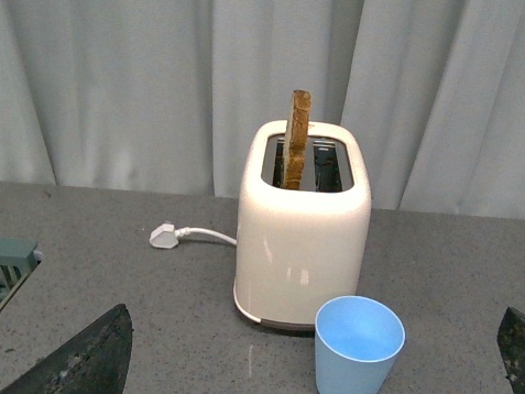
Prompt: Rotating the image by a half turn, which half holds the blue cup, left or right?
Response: left

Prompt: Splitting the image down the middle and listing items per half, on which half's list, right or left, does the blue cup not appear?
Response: left

